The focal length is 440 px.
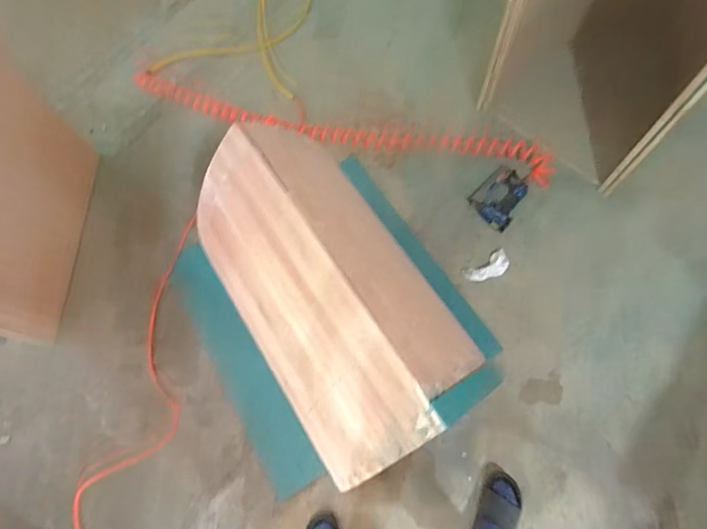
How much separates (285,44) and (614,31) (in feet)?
4.583

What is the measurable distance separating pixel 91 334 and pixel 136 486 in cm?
52.7

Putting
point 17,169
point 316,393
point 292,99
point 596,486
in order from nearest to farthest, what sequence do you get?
point 316,393 < point 596,486 < point 17,169 < point 292,99

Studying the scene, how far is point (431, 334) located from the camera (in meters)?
0.975

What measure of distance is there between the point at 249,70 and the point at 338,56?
1.224 feet

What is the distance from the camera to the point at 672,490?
1.234 metres

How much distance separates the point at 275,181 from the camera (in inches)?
39.33

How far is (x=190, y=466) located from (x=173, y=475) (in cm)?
5.2

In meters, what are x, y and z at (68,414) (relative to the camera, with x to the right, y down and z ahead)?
(-0.912, 0.481, 1.401)

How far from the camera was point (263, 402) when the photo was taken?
4.520 ft

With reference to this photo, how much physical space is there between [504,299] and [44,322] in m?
1.522

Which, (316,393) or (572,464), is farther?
(572,464)

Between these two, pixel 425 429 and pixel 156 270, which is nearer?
pixel 425 429

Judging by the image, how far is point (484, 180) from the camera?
163.8 cm

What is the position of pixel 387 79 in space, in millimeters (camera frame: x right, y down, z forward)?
(139, -749, 1795)

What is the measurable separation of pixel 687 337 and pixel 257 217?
139.0cm

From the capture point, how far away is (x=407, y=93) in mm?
1754

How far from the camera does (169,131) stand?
1742mm

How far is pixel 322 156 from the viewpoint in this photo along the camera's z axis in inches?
49.47

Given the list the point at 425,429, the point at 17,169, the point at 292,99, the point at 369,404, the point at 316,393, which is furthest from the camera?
the point at 292,99

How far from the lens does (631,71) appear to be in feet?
6.273

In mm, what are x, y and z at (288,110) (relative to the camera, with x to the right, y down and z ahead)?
(-262, -620, 1775)
